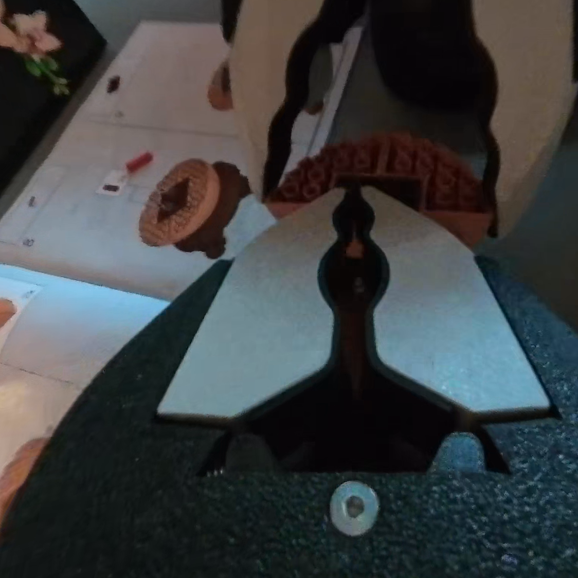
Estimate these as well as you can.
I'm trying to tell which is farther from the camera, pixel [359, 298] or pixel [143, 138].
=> Pixel [143, 138] is farther.
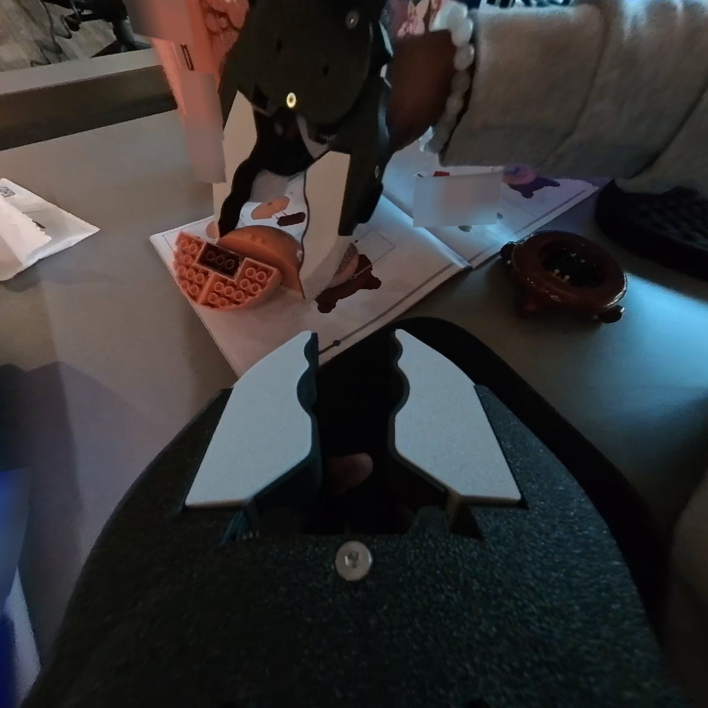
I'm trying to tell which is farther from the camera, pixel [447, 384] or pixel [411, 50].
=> Pixel [411, 50] is farther.
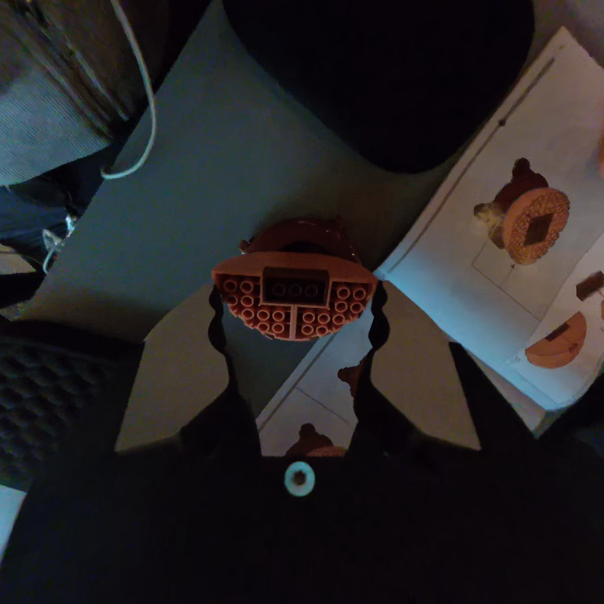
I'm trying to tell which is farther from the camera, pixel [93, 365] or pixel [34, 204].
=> Pixel [34, 204] is farther.
